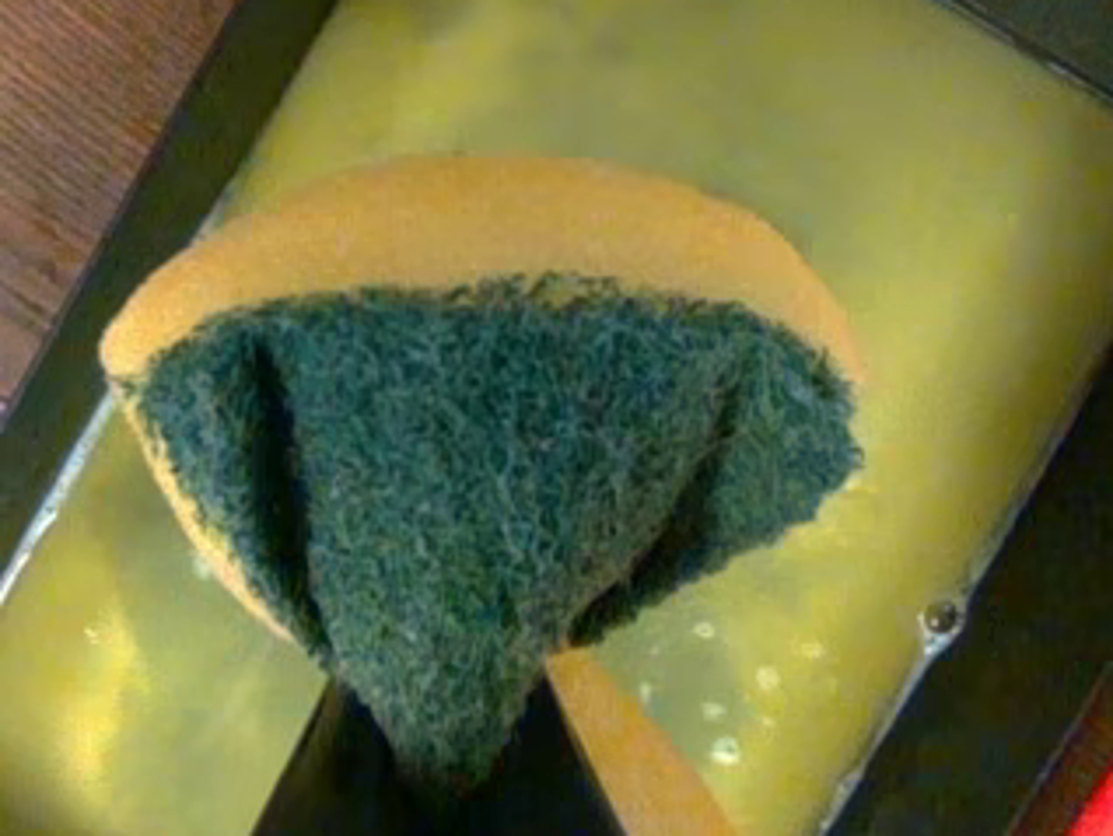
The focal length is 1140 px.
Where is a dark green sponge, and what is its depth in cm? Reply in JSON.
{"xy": [484, 456], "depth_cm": 7.3}
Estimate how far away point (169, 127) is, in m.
0.192
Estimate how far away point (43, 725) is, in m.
0.233
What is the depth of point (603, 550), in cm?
7.4
